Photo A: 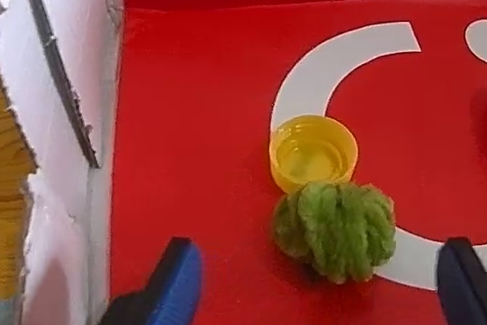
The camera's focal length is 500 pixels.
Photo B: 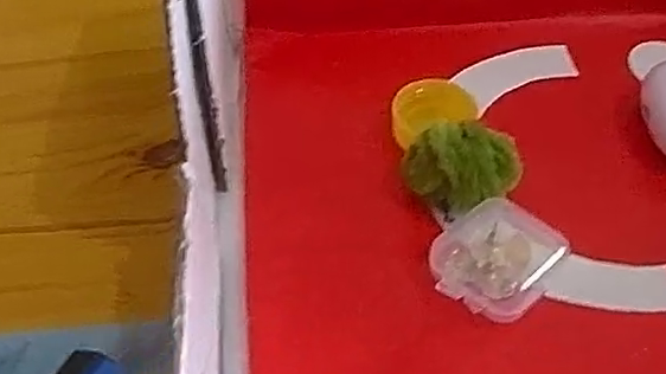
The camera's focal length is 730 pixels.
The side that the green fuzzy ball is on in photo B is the right.
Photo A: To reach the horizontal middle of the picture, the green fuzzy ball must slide left.
